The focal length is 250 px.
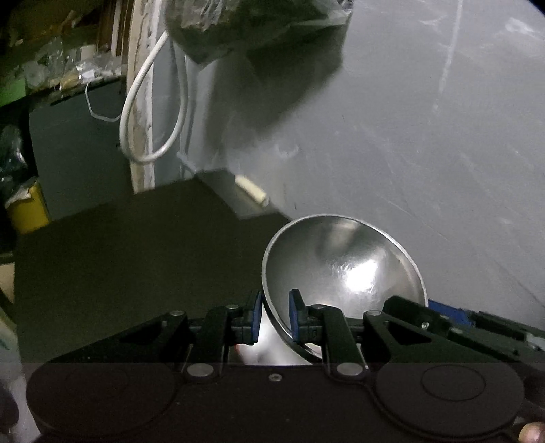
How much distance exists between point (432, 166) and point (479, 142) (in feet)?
0.235

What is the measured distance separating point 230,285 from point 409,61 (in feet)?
1.212

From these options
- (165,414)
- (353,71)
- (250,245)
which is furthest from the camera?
(250,245)

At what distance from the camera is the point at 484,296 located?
0.249 m

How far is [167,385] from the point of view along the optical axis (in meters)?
0.050

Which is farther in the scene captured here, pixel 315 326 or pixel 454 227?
pixel 454 227

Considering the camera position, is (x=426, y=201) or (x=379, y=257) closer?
(x=379, y=257)

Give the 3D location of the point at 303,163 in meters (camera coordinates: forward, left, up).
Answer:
(0.412, -0.046, 0.118)

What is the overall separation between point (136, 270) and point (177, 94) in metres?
0.514

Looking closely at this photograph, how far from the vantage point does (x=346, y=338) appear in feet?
0.253

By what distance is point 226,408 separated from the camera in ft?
0.149

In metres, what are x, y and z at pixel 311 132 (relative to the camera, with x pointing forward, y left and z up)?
(0.378, -0.057, 0.162)

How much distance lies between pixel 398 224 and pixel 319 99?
218mm

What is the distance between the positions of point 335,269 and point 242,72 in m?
0.436

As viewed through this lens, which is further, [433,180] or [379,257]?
[433,180]

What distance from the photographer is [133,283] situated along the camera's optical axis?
289 millimetres

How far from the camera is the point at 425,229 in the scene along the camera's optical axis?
0.971 ft

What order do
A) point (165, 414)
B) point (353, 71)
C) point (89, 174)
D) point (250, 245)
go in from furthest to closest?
point (89, 174) → point (250, 245) → point (353, 71) → point (165, 414)

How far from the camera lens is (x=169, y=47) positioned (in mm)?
493

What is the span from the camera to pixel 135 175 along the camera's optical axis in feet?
2.327

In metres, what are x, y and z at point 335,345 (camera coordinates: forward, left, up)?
(0.074, -0.019, -0.035)

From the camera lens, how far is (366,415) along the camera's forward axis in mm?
42

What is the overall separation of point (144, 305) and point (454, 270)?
0.397 m
